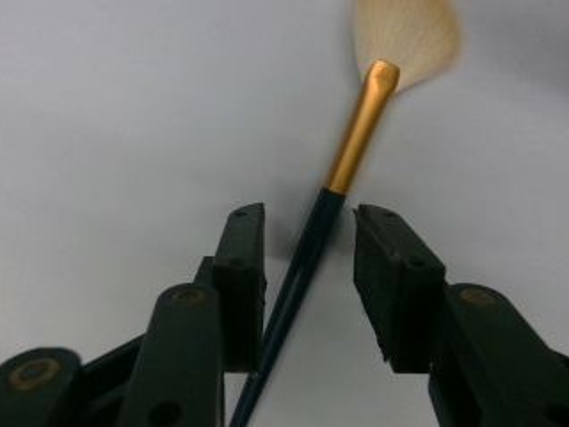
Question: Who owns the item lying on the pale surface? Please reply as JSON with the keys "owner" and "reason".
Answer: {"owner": null, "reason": "The photo doesn't show who it belongs to, so I can't tell."}

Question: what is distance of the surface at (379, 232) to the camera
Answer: 0.081 m or so.

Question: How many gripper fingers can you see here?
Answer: Two fingers

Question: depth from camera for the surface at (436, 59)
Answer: Depth: 0.098 m.

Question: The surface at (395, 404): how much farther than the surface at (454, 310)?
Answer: 0.060 m.

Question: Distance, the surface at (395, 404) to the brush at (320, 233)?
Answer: ~0.063 m

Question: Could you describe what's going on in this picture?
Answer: A fan-shaped brush with pale bristles, a gold-coloured metal collar and a dark handle lies diagonally on a plain, light surface. Two black gripper fingers reach in from the bottom of the view, one on each side of the handle.

